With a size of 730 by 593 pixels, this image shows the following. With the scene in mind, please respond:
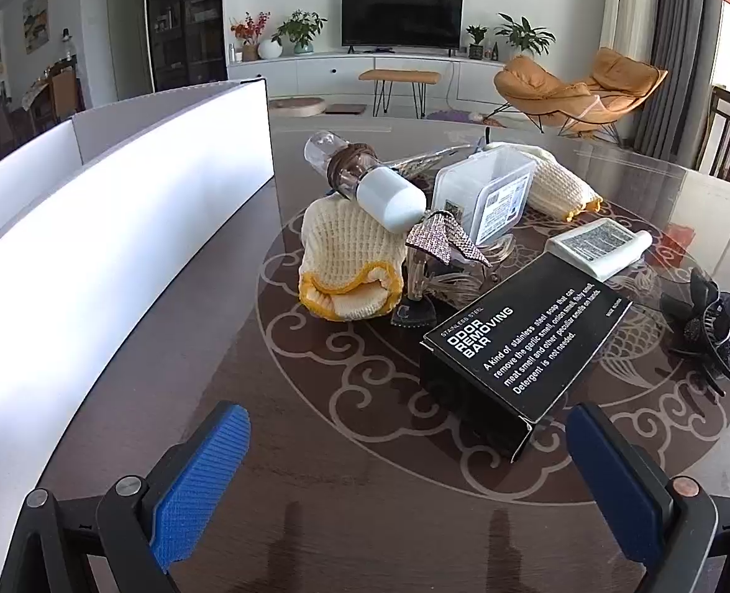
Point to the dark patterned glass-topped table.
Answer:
(353, 486)

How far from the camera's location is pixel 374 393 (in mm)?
174

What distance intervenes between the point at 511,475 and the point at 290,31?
3.15 meters

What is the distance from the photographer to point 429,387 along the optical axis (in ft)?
0.55

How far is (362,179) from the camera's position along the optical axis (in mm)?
203

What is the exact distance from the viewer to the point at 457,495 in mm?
134

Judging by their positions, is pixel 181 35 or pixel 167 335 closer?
pixel 167 335

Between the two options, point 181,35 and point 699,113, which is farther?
point 181,35

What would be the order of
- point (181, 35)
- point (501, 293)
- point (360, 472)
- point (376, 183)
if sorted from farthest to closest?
point (181, 35) > point (376, 183) > point (501, 293) > point (360, 472)

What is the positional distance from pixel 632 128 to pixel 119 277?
3.05 metres

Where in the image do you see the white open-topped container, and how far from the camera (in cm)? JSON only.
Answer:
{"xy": [104, 213], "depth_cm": 16.8}

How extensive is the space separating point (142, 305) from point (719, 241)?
53.7cm

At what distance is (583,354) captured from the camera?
14.2 cm

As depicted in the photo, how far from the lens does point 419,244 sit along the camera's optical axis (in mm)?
171

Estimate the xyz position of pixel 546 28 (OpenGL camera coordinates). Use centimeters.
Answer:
(127.5, 199.3, -206.2)

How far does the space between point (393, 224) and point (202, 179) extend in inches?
6.19

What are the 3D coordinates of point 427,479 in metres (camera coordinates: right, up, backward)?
(0.024, -0.074, -0.140)

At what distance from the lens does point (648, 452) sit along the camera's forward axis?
0.439 ft

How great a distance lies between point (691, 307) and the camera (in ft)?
0.66
